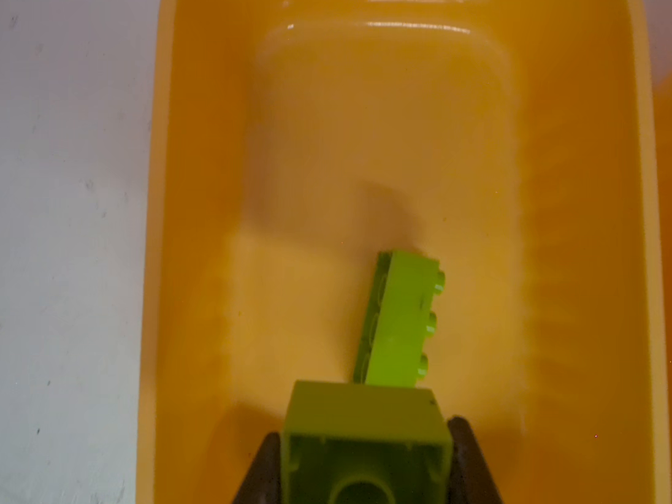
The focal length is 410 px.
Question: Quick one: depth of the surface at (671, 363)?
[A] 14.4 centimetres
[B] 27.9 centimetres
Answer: [A]

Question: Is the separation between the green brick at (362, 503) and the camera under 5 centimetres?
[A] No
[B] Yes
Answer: [A]

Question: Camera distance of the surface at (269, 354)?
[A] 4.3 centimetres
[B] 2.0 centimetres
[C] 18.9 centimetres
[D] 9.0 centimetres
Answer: [C]

